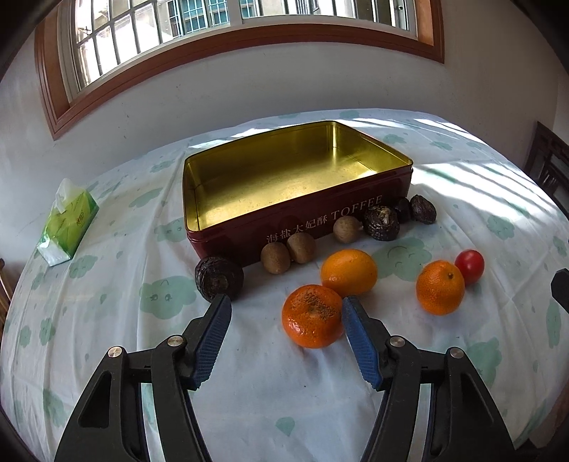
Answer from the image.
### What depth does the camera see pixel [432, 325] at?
Roughly 12.8 cm.

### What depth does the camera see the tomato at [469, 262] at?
Roughly 13.4 cm.

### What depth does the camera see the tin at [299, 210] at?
Roughly 17.2 cm.

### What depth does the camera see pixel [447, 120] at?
Roughly 66.5 cm.

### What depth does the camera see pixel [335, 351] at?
Roughly 12.9 cm.

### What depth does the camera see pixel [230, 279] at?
Roughly 15.6 cm.

